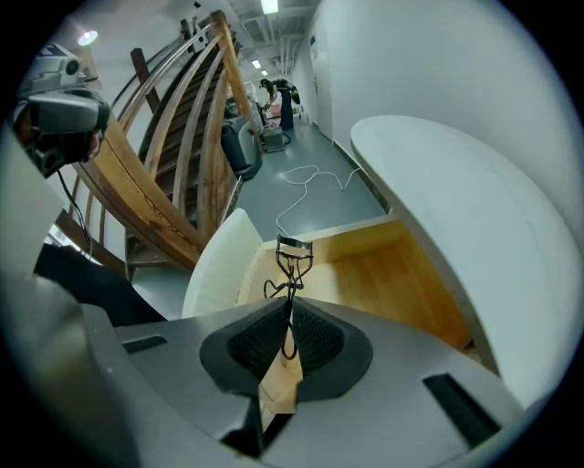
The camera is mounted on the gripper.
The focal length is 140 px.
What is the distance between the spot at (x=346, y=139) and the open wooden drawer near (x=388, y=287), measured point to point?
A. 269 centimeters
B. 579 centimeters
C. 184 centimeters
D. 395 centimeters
C.
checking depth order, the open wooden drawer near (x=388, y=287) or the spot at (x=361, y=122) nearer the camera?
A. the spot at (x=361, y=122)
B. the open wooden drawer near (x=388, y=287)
A.
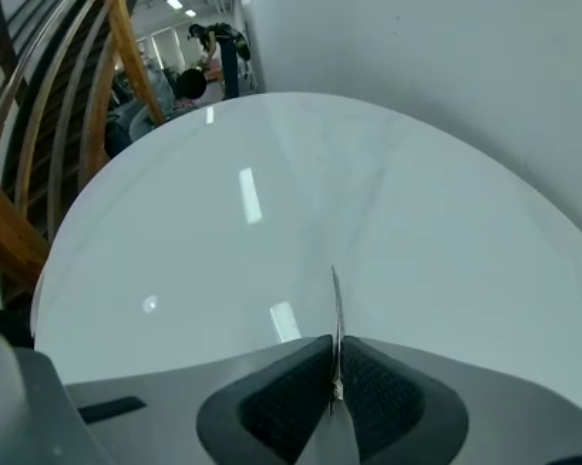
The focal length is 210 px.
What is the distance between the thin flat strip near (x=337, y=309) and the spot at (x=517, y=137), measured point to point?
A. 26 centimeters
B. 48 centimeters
A.
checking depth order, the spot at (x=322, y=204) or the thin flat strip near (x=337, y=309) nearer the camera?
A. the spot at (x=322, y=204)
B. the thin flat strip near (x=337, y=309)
B.
